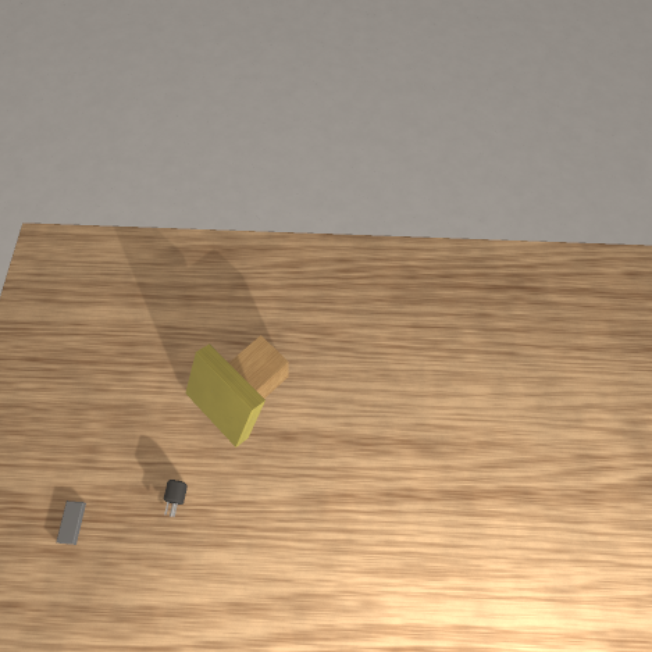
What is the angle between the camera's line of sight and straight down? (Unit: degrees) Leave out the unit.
26
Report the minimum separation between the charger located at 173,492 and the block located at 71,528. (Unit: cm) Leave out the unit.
12.1
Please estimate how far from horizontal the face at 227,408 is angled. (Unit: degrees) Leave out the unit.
68
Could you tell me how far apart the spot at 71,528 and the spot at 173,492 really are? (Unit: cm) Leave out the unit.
15.6
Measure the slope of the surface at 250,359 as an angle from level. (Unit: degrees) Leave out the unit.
0
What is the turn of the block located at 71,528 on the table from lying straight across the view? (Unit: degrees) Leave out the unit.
87
